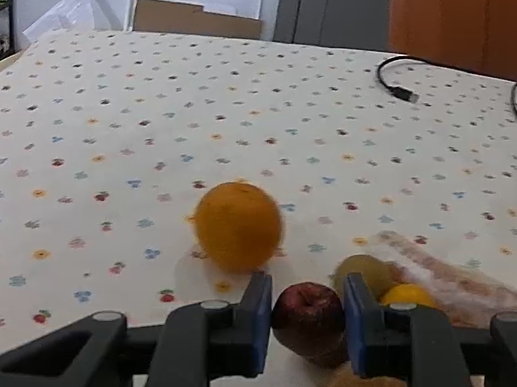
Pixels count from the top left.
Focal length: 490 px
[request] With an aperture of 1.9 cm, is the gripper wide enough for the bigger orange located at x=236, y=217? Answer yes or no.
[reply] No.
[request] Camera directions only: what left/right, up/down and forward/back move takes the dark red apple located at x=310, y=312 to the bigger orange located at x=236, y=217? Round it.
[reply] Left: 3 cm; up: 2 cm; forward: 9 cm.
